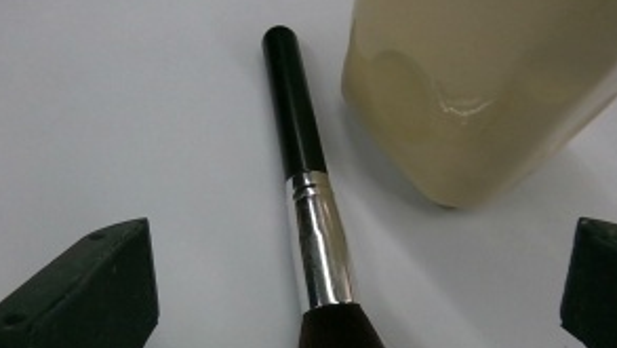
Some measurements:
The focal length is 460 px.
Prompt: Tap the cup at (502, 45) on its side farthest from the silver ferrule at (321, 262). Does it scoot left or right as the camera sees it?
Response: left

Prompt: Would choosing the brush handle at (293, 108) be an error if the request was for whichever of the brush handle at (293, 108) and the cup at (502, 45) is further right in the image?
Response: yes

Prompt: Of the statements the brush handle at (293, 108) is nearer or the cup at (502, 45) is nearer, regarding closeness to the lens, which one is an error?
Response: the brush handle is nearer

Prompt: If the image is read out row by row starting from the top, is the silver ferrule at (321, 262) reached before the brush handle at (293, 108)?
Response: no

